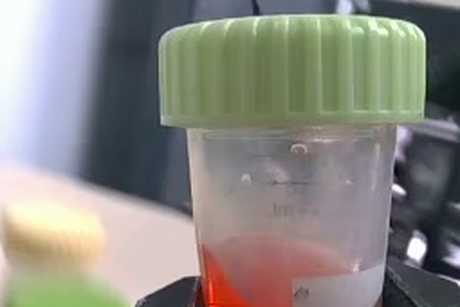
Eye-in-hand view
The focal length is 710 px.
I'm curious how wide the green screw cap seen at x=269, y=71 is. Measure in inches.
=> 0.5 inches.
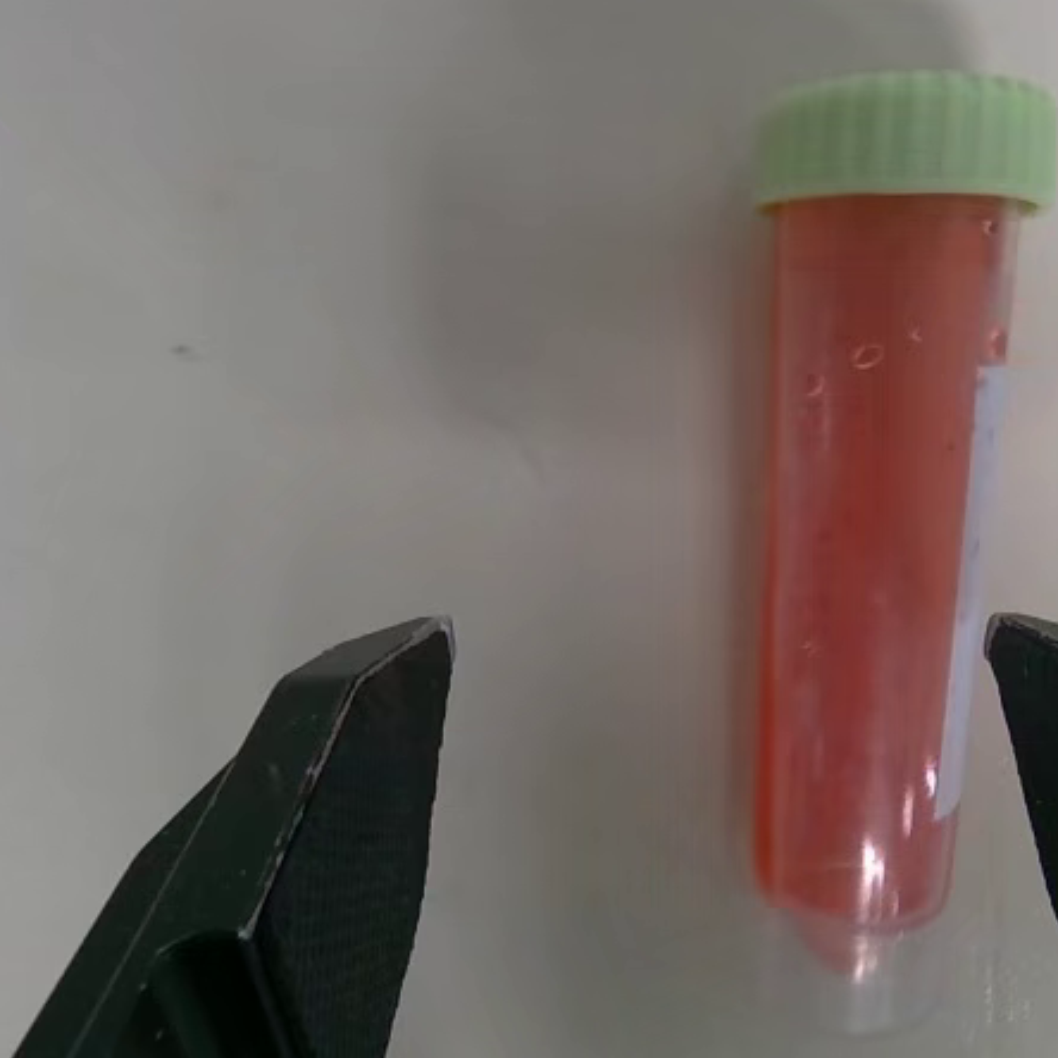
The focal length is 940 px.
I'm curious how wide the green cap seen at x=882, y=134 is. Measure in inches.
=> 0.5 inches.
